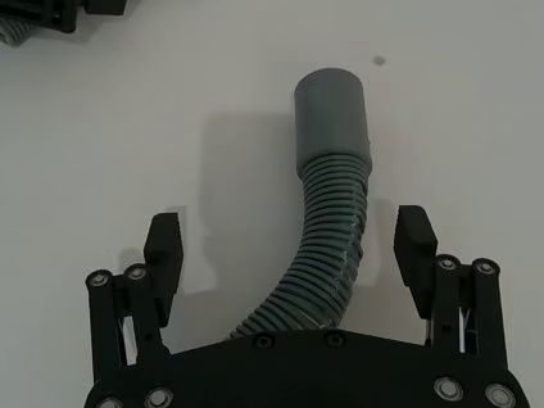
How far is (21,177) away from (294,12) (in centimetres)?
15.0

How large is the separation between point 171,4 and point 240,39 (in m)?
0.042

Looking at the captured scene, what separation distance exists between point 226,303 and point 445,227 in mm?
91

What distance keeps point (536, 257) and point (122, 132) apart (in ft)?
0.570

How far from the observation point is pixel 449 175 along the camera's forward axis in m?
0.210

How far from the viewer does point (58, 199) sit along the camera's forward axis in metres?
0.197

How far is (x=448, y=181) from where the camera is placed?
0.209 metres

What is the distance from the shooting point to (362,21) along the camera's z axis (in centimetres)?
24.8

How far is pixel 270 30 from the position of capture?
0.244 m

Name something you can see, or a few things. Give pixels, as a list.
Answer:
- plain grey cuff (331, 119)

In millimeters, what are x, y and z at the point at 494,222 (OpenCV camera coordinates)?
(88, 7, 201)

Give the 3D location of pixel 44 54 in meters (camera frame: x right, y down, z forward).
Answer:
(-0.107, -0.071, 0.231)

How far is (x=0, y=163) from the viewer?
0.668 ft

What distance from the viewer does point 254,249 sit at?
19.7 centimetres

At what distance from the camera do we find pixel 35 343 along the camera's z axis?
0.174 m
